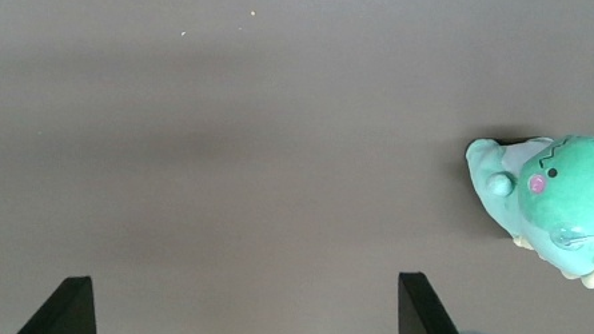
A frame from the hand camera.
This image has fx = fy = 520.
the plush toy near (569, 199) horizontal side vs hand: right
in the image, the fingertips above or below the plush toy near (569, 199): below
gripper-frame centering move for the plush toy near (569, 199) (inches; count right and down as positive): (10.1, 2.3)
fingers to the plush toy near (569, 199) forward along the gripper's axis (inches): 10.4
